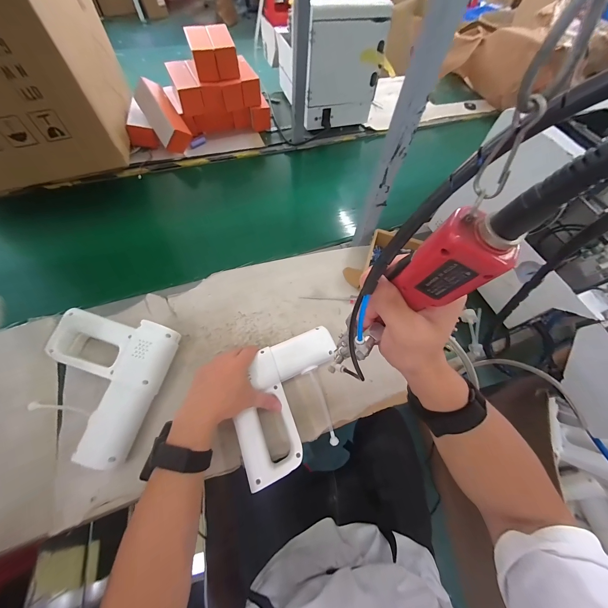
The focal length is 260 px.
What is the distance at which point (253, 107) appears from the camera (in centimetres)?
79.5

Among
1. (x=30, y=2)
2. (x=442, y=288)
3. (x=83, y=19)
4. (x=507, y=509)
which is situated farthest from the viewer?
(x=83, y=19)

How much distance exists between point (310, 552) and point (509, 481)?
1.239ft

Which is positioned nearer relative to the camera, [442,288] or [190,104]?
[442,288]

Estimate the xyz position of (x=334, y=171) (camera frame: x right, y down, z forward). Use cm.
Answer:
(10.8, -47.0, 91.2)

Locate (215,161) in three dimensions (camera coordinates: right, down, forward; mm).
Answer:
(-265, -427, 766)

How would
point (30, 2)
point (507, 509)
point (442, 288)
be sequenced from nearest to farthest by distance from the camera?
point (442, 288) < point (507, 509) < point (30, 2)

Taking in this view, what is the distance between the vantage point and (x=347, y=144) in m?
0.865

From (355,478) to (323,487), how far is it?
0.237 ft

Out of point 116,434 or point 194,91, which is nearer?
point 116,434

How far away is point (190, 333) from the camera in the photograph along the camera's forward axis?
489mm

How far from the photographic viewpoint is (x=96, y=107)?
0.561 metres

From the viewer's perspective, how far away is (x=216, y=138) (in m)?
0.801

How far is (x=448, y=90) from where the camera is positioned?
3.393 feet

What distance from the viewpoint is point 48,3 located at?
480mm

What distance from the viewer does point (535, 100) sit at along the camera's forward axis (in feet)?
0.292

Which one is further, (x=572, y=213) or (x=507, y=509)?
(x=572, y=213)

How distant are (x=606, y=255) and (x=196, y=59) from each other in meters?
0.979

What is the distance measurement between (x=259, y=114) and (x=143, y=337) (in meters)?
0.765

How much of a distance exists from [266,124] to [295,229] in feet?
1.335

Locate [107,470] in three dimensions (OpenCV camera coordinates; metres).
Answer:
(-0.271, 0.230, 0.354)

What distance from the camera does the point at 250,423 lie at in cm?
38.5

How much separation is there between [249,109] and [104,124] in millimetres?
404
